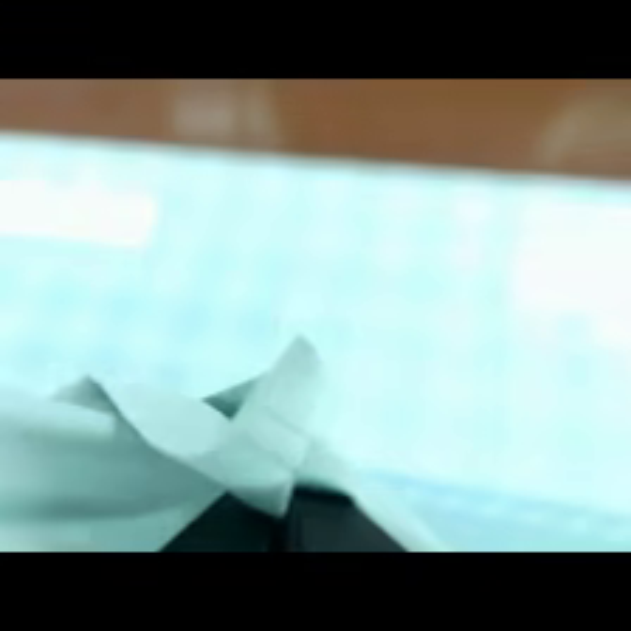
Prompt: distance camera the point at (336, 525)
Response: about 14.4 cm

Prompt: Along the viewing direction, how far away is the point at (345, 514)?
Response: about 15.0 cm

Prompt: From where this photo was taken, how far away is the point at (353, 533)?
Response: about 13.9 cm

Prompt: From the point at (353, 533), how far is the point at (345, 514)?
Response: about 1.2 cm

